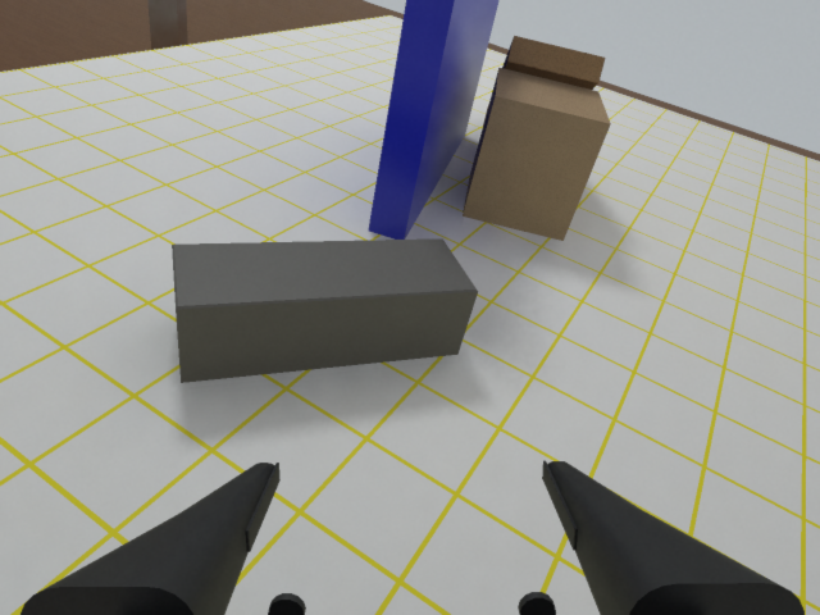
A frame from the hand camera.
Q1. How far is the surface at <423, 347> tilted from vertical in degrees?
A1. 0

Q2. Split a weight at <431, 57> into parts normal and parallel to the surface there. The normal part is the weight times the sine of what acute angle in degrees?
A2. 0

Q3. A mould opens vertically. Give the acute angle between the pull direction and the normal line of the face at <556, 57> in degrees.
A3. 56

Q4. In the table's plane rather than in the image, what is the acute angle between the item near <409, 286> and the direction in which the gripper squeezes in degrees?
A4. 19

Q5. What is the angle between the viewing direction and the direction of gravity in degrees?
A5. 53

